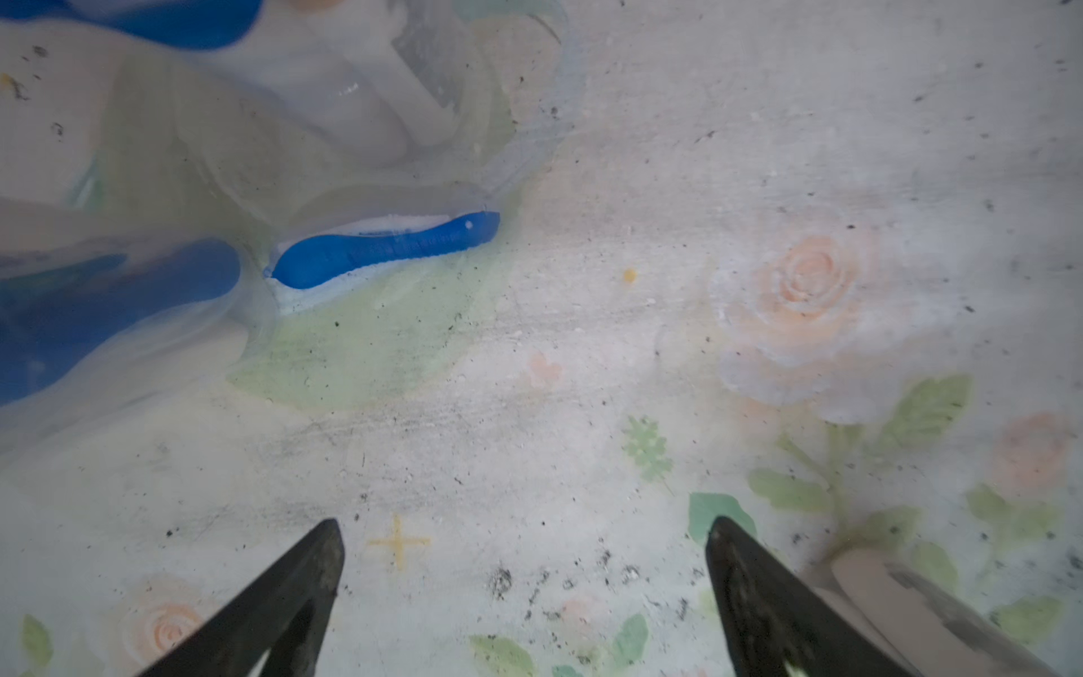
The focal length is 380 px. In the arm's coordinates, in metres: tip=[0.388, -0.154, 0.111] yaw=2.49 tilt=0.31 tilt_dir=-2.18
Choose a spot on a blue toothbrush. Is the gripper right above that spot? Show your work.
Blue toothbrush: pixel (381, 250)
Spot straight below the gripper: (533, 400)
Error right in the image ≈ -0.068 m
Error up in the image ≈ 0.070 m
Image right, in the arm's axes = (cos(yaw), sin(yaw)) = (cos(2.49), sin(2.49)) = (-0.795, 0.606)
Image up, in the arm's axes = (-sin(yaw), cos(yaw)) = (-0.606, -0.795)
Move = error right × image right + error up × image up = -0.068 × (-0.795, 0.606) + 0.070 × (-0.606, -0.795) = (0.012, -0.097) m
Target = tip + move = (0.388, -0.154) + (0.012, -0.097) = (0.400, -0.251) m
Length of the move = √(0.012² + (-0.097)²) = 0.098 m
Lined up (within 0.02 m)? 0.098 ≥ 0.02, so no
